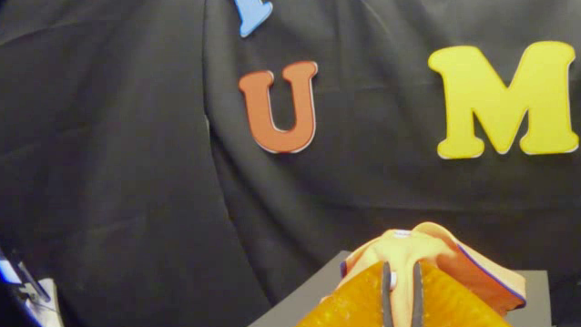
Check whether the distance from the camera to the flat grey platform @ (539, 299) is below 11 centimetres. no
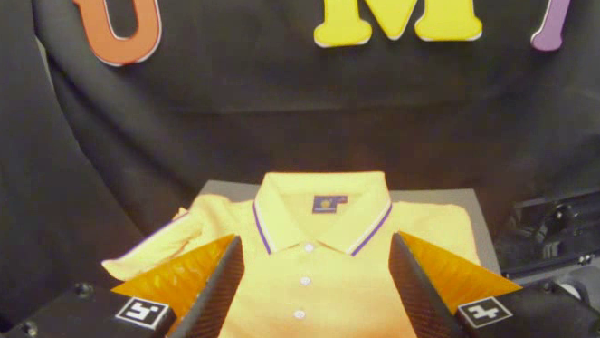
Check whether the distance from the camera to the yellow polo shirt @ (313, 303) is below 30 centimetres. yes
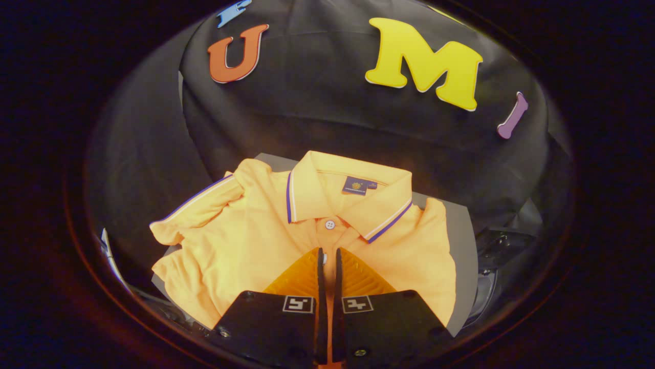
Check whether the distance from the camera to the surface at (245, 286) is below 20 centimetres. yes
